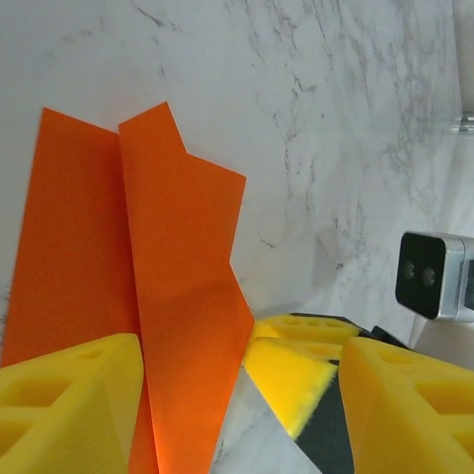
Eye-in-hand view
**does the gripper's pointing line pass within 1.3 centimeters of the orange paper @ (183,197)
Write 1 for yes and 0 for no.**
0

